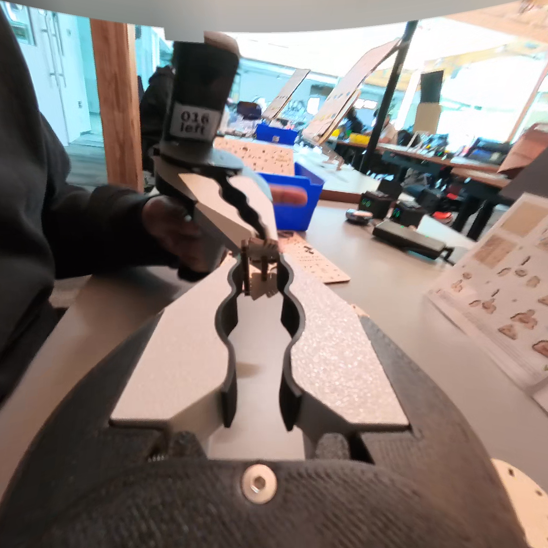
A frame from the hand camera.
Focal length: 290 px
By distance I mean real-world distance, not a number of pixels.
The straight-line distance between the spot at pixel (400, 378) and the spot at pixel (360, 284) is 368mm.
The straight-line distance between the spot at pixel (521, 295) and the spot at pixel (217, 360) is 382mm.
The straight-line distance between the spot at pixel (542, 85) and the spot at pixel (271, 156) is 6880mm.
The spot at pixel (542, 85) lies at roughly 5153mm from the camera.
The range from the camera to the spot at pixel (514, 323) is 324mm.
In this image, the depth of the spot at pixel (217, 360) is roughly 76mm.
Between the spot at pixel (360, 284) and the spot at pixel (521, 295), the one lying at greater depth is the spot at pixel (360, 284).
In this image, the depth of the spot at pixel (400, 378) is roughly 74mm.
